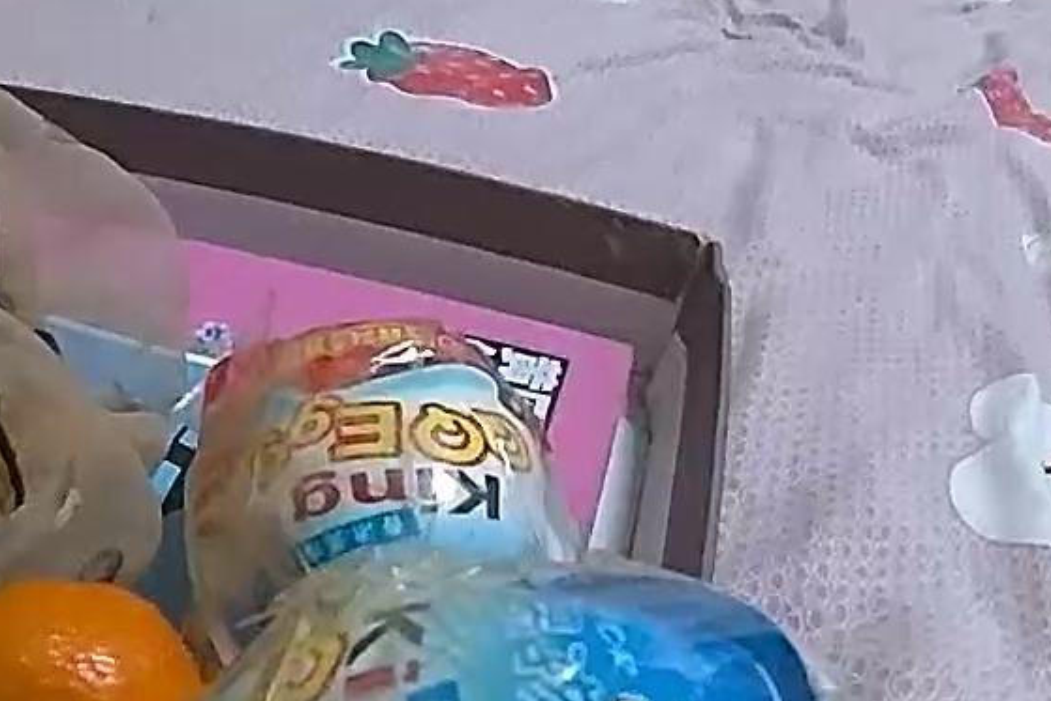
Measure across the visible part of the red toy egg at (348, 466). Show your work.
Actual size ≈ 4.9 cm
Edges: (183, 513), (535, 415)
Apparent size = √((535 - 183)² + (513 - 415)²) = 365 px
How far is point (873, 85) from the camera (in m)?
0.461
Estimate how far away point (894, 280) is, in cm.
32.7
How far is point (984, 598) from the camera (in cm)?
21.8
